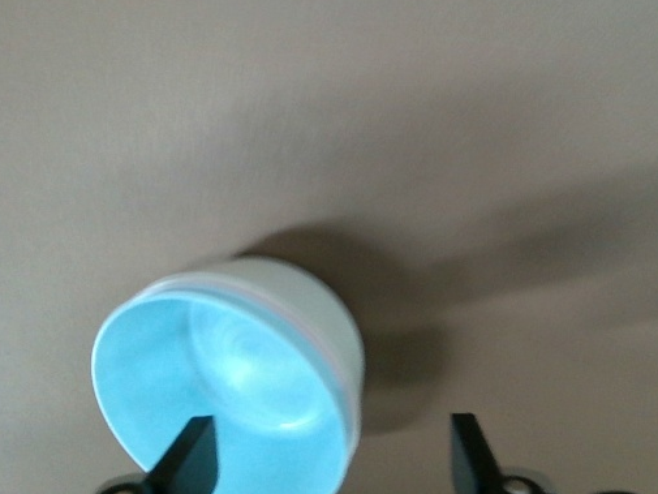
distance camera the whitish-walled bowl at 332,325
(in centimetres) 20.6 cm
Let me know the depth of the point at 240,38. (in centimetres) 21.2 cm
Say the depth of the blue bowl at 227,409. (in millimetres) 247 mm
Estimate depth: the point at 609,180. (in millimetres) 182 mm
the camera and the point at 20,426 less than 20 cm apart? No
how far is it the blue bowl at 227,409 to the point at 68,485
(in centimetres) 18.8 cm
